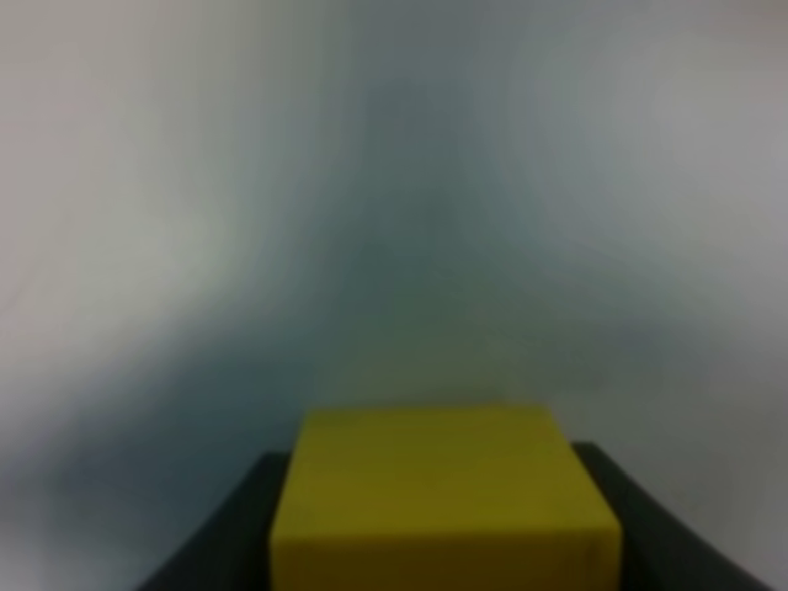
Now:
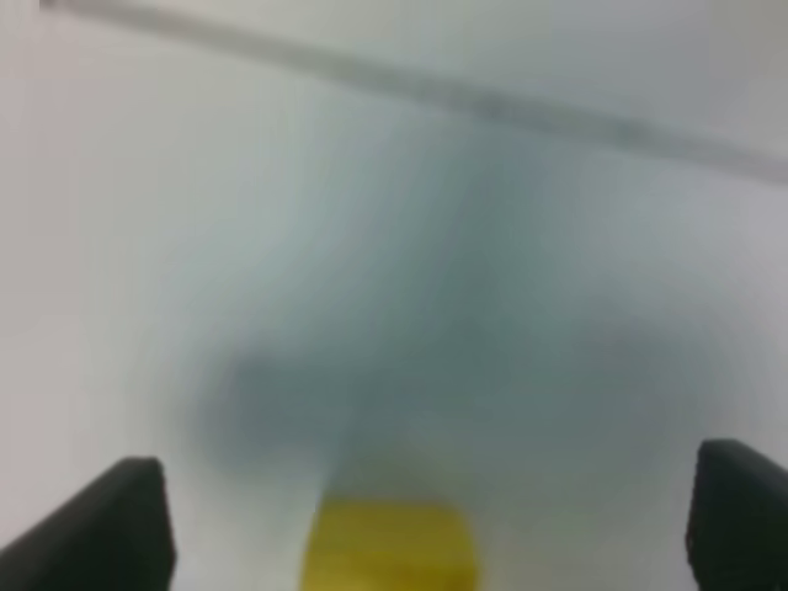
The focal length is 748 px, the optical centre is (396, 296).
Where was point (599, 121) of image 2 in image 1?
out of view
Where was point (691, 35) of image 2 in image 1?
out of view
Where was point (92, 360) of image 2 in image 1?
out of view
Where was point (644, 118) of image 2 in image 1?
out of view
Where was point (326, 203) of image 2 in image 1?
out of view
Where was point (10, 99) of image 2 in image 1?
out of view
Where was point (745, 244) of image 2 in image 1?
out of view
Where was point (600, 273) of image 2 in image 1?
out of view
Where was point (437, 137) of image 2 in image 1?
out of view
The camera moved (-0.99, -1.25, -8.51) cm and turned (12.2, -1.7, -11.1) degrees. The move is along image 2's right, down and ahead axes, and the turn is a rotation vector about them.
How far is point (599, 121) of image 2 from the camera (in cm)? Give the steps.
Match in image 1: out of view, so can't triangulate
Depth by eye: about 20.8 cm
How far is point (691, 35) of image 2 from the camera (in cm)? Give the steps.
Match in image 1: out of view, so can't triangulate
Depth by eye: about 20.7 cm
